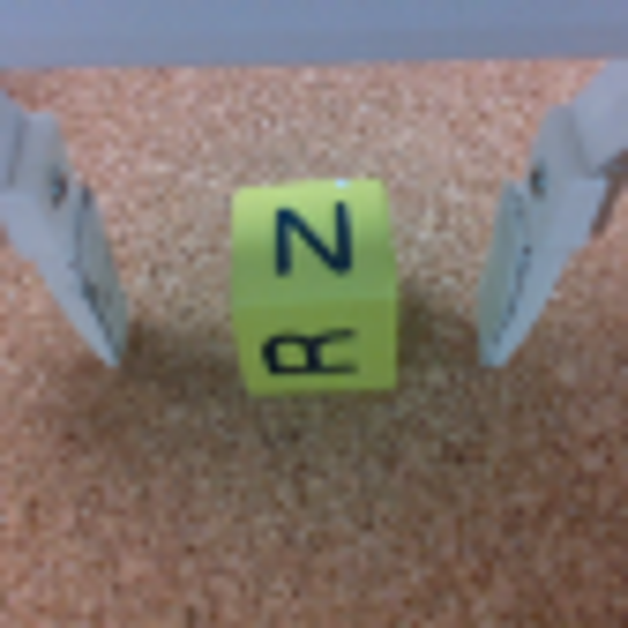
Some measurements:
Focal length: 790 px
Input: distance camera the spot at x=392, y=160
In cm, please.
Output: It's about 21.5 centimetres away.
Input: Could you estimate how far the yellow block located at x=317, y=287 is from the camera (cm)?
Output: Approximately 15.7 centimetres.
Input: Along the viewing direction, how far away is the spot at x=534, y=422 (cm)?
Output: 16.7 centimetres, roughly.
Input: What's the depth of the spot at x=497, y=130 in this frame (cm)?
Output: Its depth is about 22.1 centimetres.
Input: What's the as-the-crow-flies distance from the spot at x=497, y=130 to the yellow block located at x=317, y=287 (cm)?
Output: Straight line: 9.3 centimetres.
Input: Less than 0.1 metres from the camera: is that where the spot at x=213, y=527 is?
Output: Nope
